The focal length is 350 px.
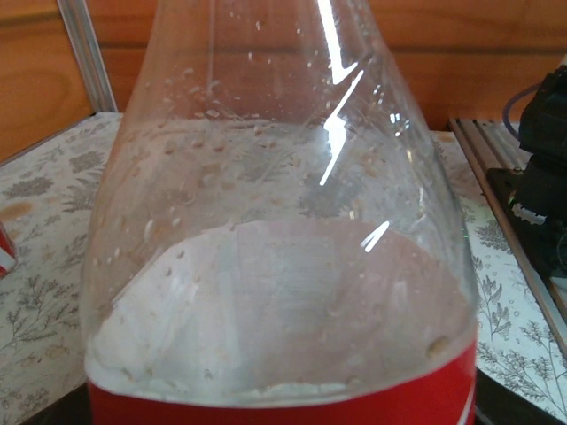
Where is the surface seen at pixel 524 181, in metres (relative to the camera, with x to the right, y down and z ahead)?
(0.263, -0.034, 0.375)

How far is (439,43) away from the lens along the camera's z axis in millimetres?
586

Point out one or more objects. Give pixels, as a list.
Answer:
- bottle [275, 266]

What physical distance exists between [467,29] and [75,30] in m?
0.73

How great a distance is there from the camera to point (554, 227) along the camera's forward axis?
0.36m

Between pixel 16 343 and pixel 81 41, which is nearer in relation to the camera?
pixel 16 343

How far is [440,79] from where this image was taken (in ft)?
2.03

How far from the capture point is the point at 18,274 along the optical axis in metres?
0.34

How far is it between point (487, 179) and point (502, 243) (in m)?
0.13

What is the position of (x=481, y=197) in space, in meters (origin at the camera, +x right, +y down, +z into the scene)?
(0.252, -0.019, 0.438)

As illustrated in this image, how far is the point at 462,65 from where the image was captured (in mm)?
599

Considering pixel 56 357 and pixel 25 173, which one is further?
pixel 25 173

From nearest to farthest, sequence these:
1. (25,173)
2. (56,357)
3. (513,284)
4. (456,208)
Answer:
(56,357), (513,284), (456,208), (25,173)

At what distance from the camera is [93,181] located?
487 mm

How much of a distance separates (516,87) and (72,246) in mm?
729

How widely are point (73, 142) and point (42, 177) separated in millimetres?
123

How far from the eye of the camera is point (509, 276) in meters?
0.33

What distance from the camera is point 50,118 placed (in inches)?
26.31
